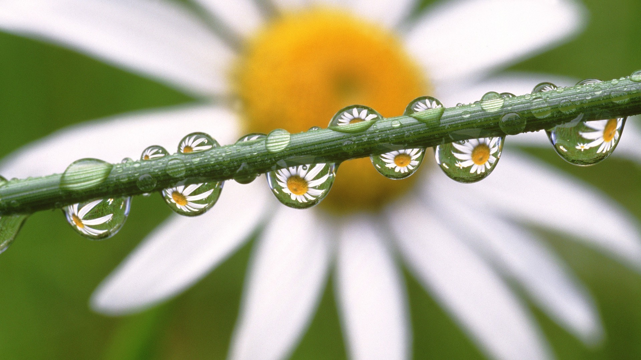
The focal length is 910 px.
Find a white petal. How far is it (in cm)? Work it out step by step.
Location: (183, 252)
Edges: (95, 309), (266, 193)
Apparent size = sqrt((266 - 95)^2 + (309 - 193)^2) = 207 px
Actual size ≈ 1.5 cm
Distance from the camera = focal length * actual size / apparent size = 910 * 1.5 / 207 = 6.6 cm
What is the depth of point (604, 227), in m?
0.09
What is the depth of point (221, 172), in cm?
3.2
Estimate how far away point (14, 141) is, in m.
0.10
